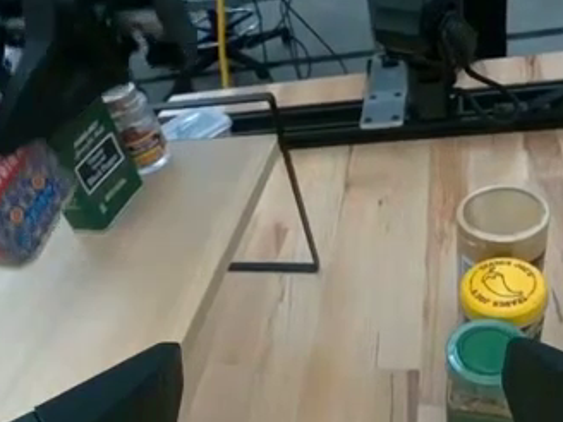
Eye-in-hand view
How far is the tiny jar near x=138, y=122 beyond where the jaws currently end, along the gripper axis?
(a) 13.2 centimetres
(b) 32.1 centimetres
(c) 20.6 centimetres
b
What is the depth value of the dark rectangular box near x=102, y=163?
(a) 24.0 centimetres
(b) 15.3 centimetres
(c) 37.5 centimetres
(d) 58.7 centimetres
c
up or down, end-effector frame, gripper line to the tiny jar near x=138, y=122, how far
(a) 2.1 centimetres up
(b) 2.1 centimetres down
a
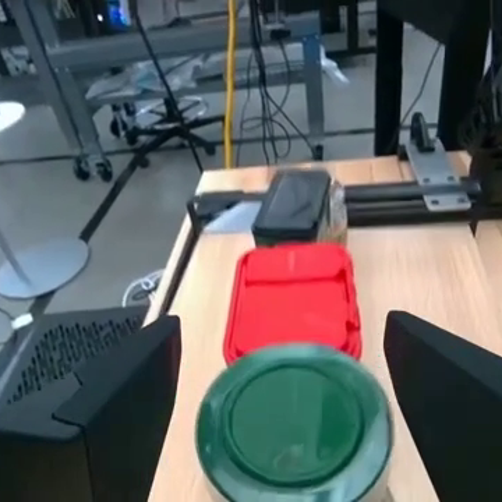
What is the depth value of the green-lidded jar near x=294, y=427?
(a) 10.3 centimetres
(b) 5.0 centimetres
(c) 21.3 centimetres
a
up or down, end-effector frame, gripper line to the green-lidded jar near x=294, y=427, how far
1.7 centimetres down
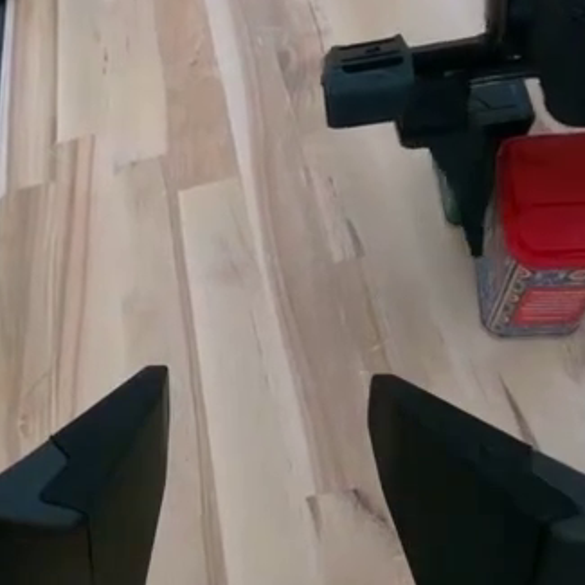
What is the depth value of the red flip lid near x=562, y=229?
(a) 23.1 centimetres
(b) 11.4 centimetres
(c) 46.6 centimetres
(d) 5.7 centimetres
a
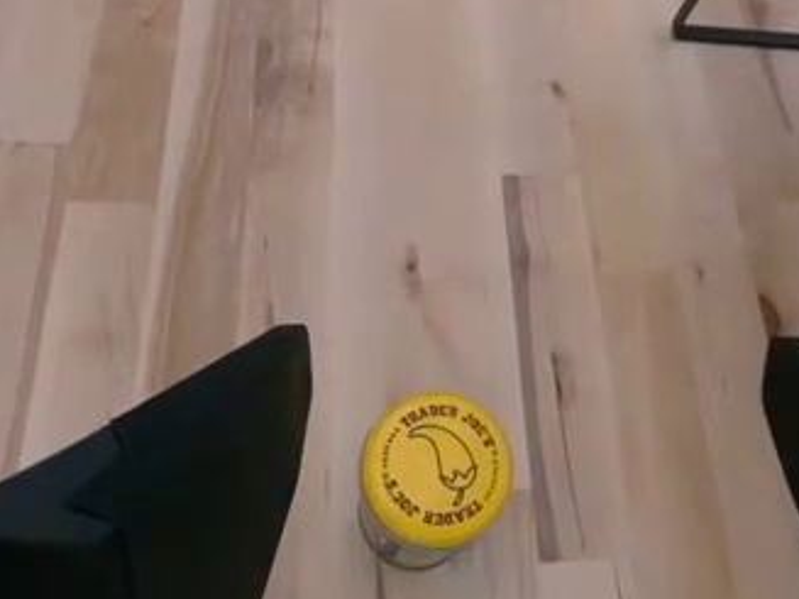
What is the depth value of the jar near x=433, y=470?
(a) 24.9 centimetres
(b) 38.6 centimetres
a
